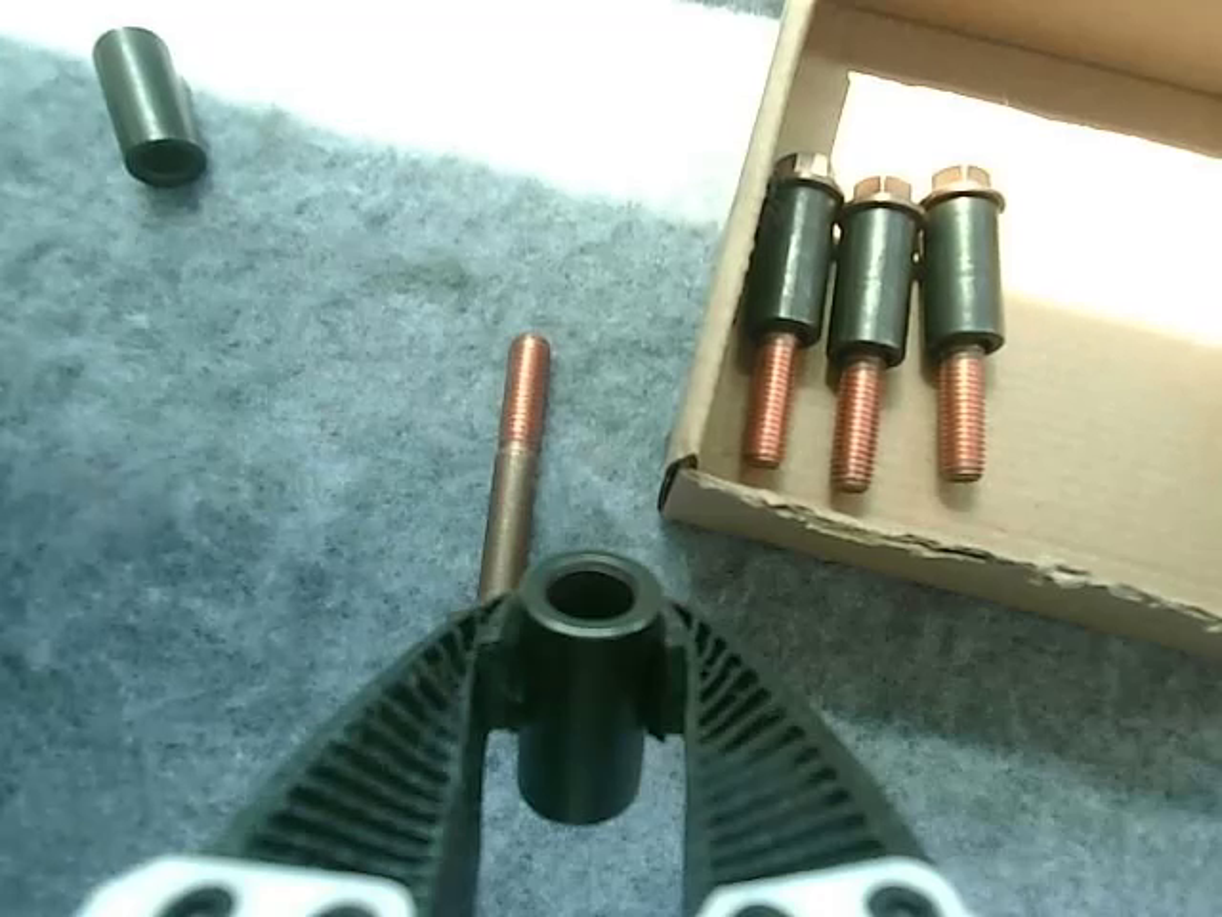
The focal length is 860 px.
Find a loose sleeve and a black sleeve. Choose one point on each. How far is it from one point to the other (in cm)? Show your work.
Loose sleeve: at (151, 106), depth ≈ 20.1 cm
Black sleeve: at (577, 690), depth ≈ 11.3 cm
Difference in the image plane ≈ 15.4 cm
Depth difference = 20.1 - 11.3 = 8.8 cm
Straight-line distance = √(difference in the image plane² + depth difference²) = √(15.4² + 8.8²) = 17.7 cm
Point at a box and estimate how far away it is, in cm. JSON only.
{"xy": [1146, 440], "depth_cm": 20.8}
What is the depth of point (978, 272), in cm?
20.0
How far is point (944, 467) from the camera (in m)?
0.201
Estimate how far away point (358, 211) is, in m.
0.214
